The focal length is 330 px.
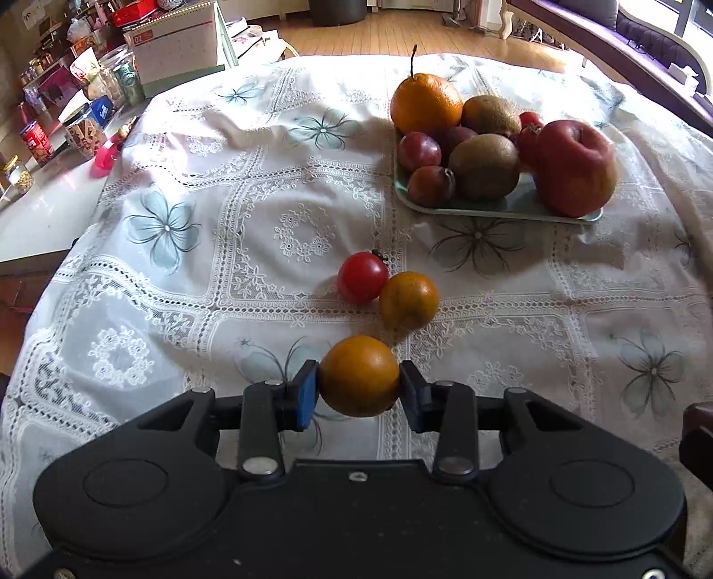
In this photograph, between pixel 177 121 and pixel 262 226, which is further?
pixel 177 121

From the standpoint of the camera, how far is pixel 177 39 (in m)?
0.504

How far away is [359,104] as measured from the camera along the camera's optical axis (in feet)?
1.048

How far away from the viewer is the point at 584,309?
0.209 m

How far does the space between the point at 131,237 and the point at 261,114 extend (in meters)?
0.211

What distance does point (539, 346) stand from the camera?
0.659ft

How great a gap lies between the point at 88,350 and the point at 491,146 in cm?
32.0

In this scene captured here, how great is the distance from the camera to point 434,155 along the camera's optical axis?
24.7 cm

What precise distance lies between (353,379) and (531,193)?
8.75 inches

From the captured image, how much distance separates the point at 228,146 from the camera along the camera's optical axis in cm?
31.0

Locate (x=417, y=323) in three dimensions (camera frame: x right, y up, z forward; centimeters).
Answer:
(3.6, -2.1, 21.0)

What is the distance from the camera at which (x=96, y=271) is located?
0.189 metres

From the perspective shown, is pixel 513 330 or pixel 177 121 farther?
pixel 177 121

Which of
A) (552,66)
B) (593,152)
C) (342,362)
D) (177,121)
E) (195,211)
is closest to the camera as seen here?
(342,362)

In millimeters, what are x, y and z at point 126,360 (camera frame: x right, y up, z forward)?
(-158, -47, 181)

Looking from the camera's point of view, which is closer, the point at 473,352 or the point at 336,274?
the point at 473,352

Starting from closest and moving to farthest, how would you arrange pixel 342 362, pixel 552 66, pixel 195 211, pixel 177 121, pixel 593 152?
pixel 342 362, pixel 593 152, pixel 195 211, pixel 177 121, pixel 552 66

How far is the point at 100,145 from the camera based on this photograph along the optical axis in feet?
1.879

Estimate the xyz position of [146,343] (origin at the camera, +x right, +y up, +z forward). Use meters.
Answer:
(-0.152, -0.038, 0.200)

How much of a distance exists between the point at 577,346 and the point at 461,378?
3.52 inches

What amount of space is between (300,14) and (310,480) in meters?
2.831

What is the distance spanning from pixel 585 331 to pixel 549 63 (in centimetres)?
211.3

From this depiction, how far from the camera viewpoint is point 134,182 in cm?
26.0
